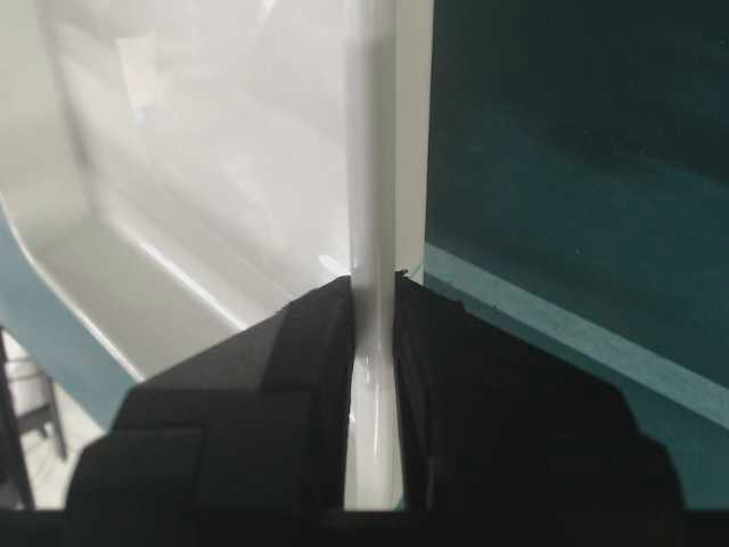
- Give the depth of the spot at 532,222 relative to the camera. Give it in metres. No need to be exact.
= 0.23
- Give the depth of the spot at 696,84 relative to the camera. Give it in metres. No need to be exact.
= 0.18
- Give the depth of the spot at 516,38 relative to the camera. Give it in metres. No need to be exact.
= 0.21
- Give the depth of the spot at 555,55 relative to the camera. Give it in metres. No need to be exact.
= 0.20
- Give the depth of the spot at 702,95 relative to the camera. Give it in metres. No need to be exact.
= 0.18
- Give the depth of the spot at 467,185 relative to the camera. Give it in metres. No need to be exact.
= 0.24
